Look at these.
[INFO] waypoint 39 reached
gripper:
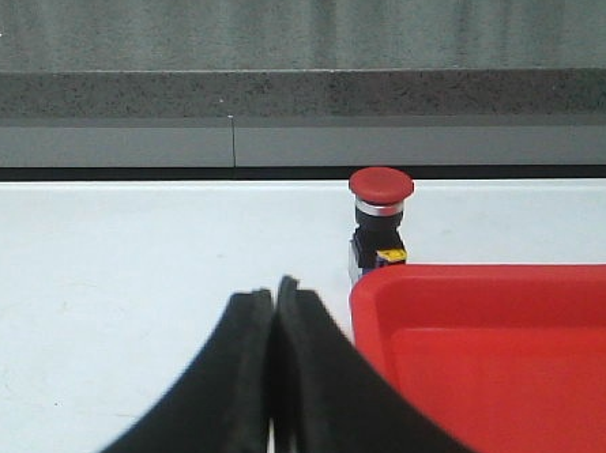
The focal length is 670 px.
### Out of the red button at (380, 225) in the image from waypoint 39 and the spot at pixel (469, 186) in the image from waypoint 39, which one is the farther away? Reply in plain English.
The spot at pixel (469, 186) in the image from waypoint 39.

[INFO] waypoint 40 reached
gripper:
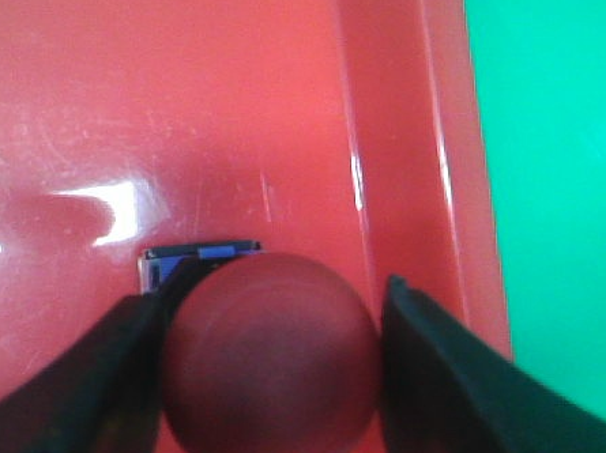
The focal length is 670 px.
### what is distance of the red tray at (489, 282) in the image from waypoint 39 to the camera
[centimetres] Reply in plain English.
Around 39.0 centimetres.

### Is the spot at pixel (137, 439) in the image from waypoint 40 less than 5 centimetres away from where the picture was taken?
No.

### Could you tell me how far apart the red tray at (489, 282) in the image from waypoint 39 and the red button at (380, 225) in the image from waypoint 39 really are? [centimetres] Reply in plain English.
Approximately 6.9 centimetres.

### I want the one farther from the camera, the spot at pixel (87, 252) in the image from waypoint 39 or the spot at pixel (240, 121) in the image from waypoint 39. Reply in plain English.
The spot at pixel (240, 121) in the image from waypoint 39 sits farther back.

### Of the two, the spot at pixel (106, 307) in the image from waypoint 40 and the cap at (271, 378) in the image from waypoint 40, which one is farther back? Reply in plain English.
That's the spot at pixel (106, 307) in the image from waypoint 40.

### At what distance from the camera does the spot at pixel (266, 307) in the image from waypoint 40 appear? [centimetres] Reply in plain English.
Roughly 10.9 centimetres from the viewpoint.

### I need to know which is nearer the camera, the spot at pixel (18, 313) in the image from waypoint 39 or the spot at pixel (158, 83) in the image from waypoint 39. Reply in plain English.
Going with the spot at pixel (18, 313) in the image from waypoint 39.

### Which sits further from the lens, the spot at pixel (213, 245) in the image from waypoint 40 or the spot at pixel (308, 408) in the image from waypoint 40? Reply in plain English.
That would be the spot at pixel (213, 245) in the image from waypoint 40.

